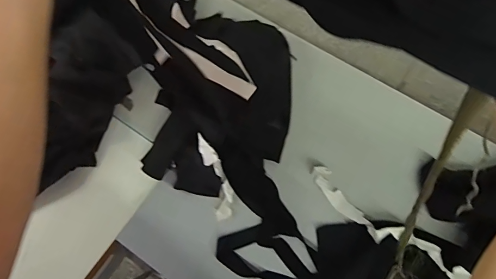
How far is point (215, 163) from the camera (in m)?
0.746
